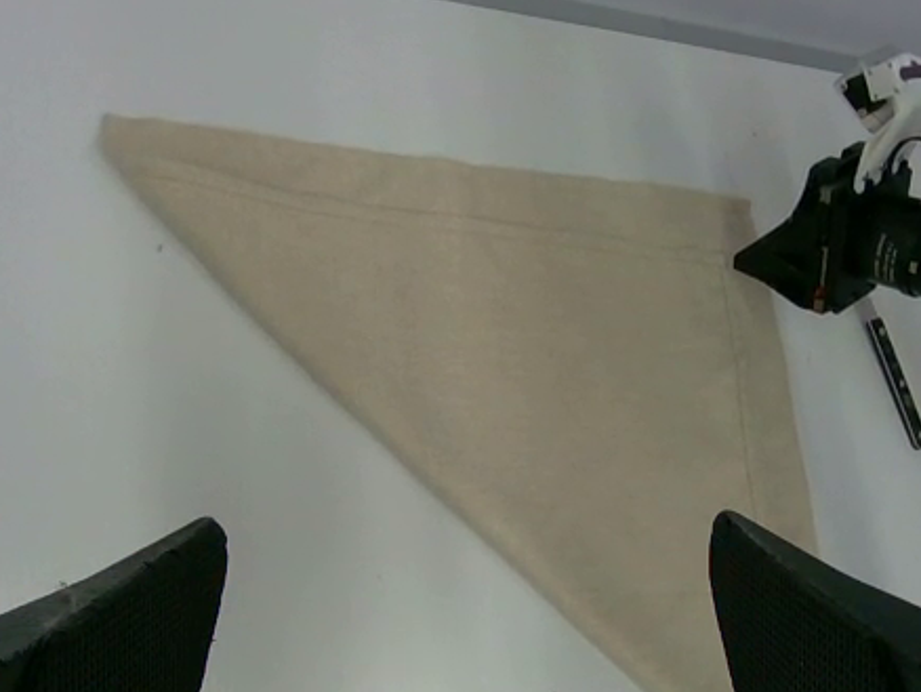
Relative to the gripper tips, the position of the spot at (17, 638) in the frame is lower.
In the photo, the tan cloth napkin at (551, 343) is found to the right of the gripper.
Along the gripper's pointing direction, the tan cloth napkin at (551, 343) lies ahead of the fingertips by 32.1 cm.
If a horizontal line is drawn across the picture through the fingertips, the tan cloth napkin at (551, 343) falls above it.
